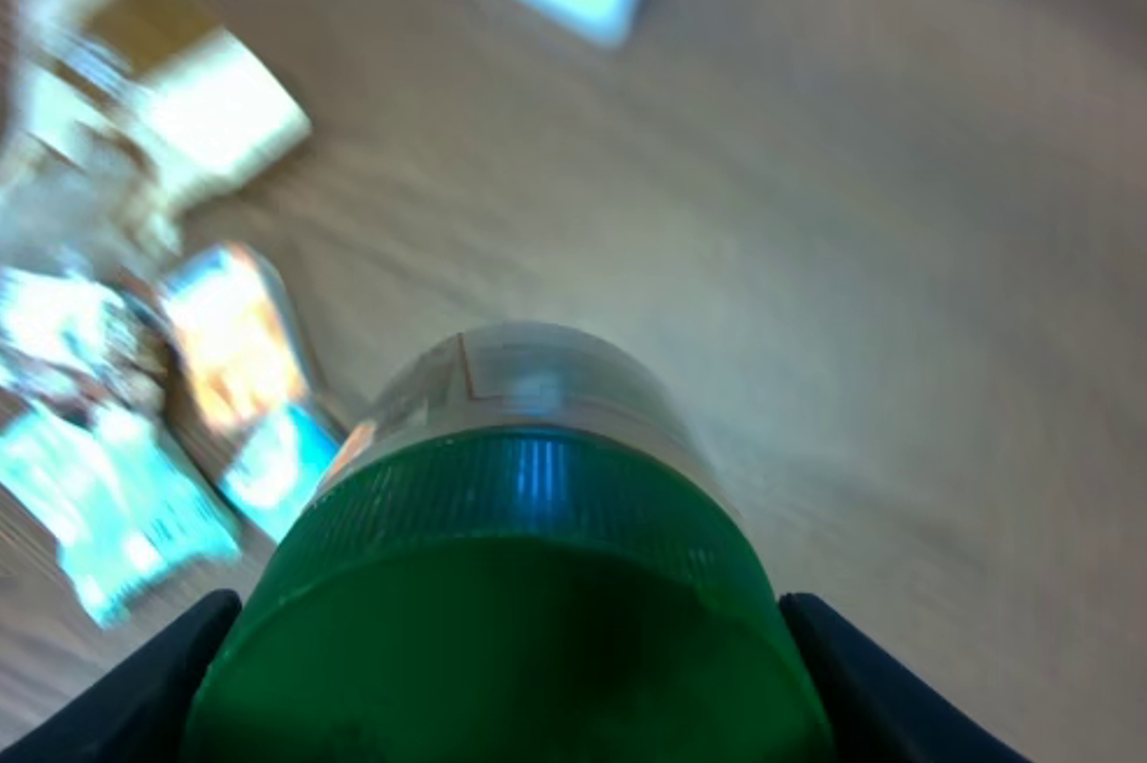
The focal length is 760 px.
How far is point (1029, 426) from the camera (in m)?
0.35
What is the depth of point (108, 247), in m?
0.34
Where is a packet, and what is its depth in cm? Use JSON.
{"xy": [108, 485], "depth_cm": 33.7}
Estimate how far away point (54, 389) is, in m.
0.34
